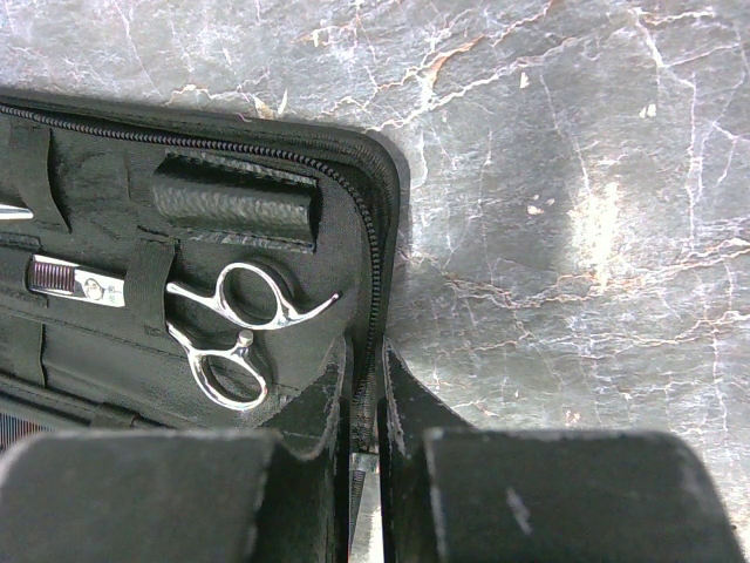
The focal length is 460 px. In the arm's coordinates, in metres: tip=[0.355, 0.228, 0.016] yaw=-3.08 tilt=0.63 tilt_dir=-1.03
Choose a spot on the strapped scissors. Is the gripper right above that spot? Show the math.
Strapped scissors: at (53, 276)
Where the gripper would land: (367, 346)
Offset right in the image ≈ -0.125 m
Offset up in the image ≈ 0.016 m
Image right, in the arm's axes = (cos(yaw), sin(yaw)) = (cos(-3.08), sin(-3.08)) = (-0.998, -0.062)
Image up, in the arm's axes = (-sin(yaw), cos(yaw)) = (0.062, -0.998)
Move = offset right · image right + offset up · image up = -0.125 · (-0.998, -0.062) + 0.016 · (0.062, -0.998) = (0.126, -0.008) m
Goal = tip + move = (0.355, 0.228) + (0.126, -0.008) = (0.481, 0.220) m
Length of the move = √(0.126² + (-0.008)²) = 0.126 m
Lined up (within 0.02 m)? 0.126 ≥ 0.02, so no
